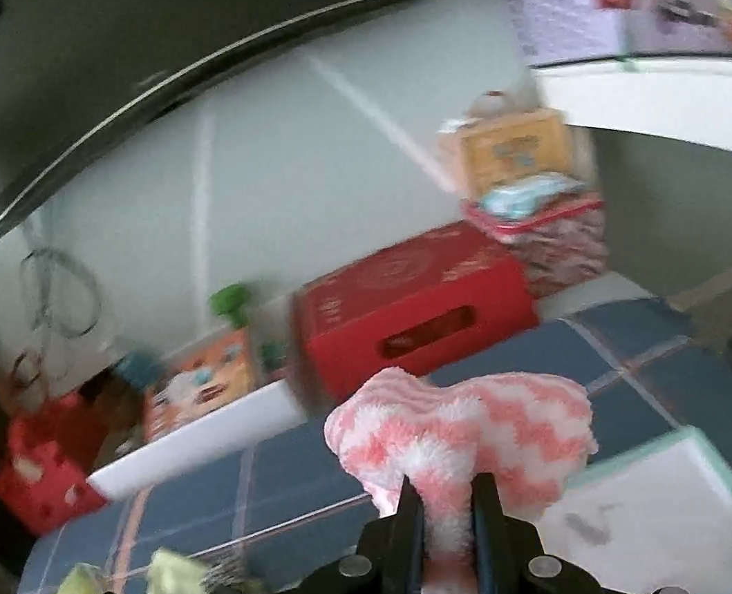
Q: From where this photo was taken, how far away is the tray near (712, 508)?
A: Around 20.0 cm.
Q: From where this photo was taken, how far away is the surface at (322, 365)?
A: Around 59.6 cm.
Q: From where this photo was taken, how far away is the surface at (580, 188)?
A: Around 65.9 cm.
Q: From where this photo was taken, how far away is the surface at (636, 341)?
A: Around 39.4 cm.
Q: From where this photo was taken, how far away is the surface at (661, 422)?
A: Around 29.2 cm.
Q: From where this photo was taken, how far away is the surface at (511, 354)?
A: Around 46.9 cm.
